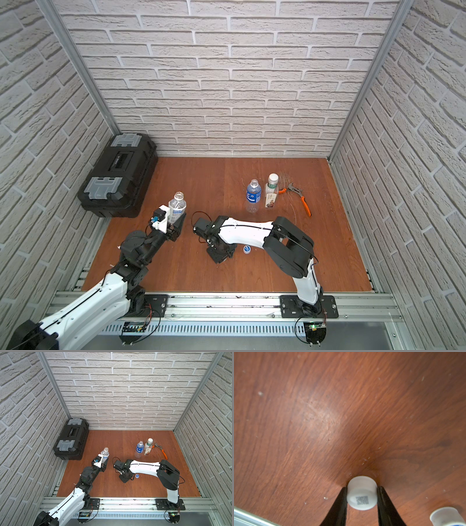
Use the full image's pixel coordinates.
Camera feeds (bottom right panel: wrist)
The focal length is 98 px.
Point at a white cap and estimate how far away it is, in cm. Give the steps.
Pixel: (361, 494)
Edges: (347, 493), (377, 493)
Span in pixels = 377 - 347 = 30 px
Actual span: about 2.6 cm
Depth = focal length * actual span / span in pixels = 98 * 2.6 / 30 = 8.5 cm
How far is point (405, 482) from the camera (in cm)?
9.5
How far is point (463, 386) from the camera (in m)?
0.063
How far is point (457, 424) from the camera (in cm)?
7.3
